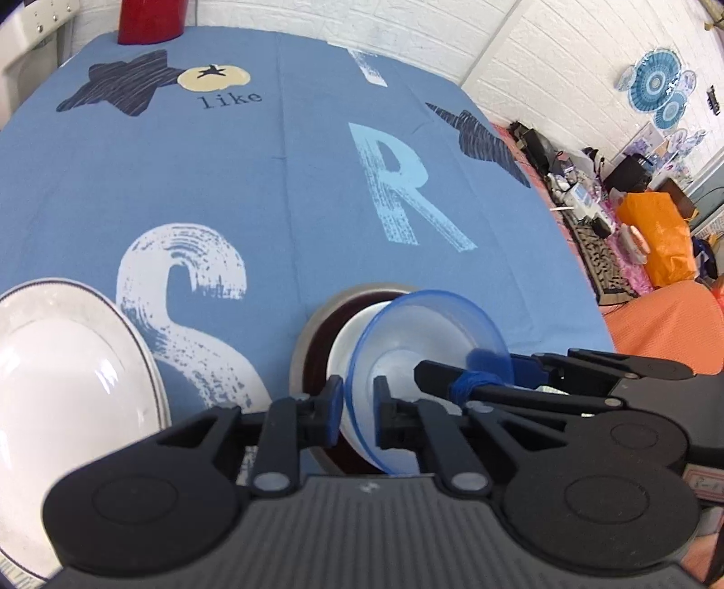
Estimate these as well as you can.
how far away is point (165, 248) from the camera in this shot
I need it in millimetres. Point (165, 248) sits about 225 millimetres away.
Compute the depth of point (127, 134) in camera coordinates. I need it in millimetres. The depth is 258 millimetres.
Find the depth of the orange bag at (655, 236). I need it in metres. Maybe 0.882 metres.
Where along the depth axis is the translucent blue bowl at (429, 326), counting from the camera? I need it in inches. Estimated at 7.6 inches.
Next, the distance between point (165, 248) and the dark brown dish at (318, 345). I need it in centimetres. Roughly 15.2 centimetres.
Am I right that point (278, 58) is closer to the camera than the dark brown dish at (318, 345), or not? No.
